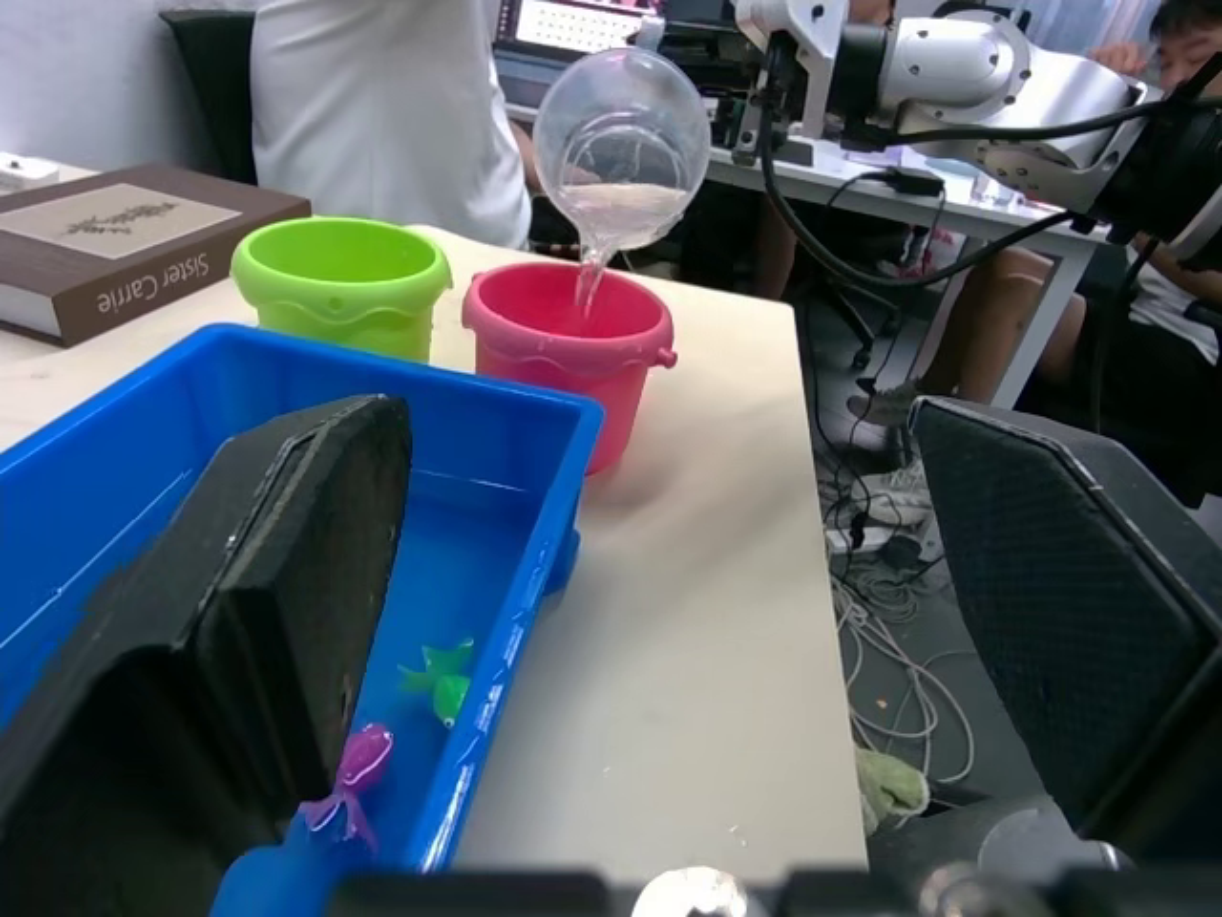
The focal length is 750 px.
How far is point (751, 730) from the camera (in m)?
0.288
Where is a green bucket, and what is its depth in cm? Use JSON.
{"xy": [333, 266], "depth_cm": 45.5}
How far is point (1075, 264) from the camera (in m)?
1.116
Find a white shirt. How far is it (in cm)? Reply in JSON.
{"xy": [375, 94], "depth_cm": 88.0}
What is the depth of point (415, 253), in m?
0.441
